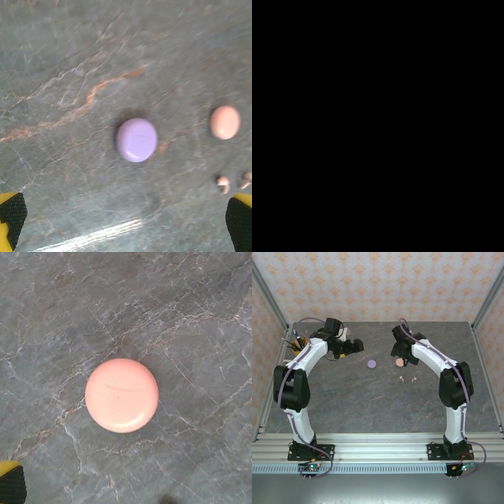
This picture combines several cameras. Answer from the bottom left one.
required jaw opening for the pink case at pixel (122, 395) (inches) = 1.9
the pink case at pixel (122, 395) depth (from camera) (inches) = 6.8
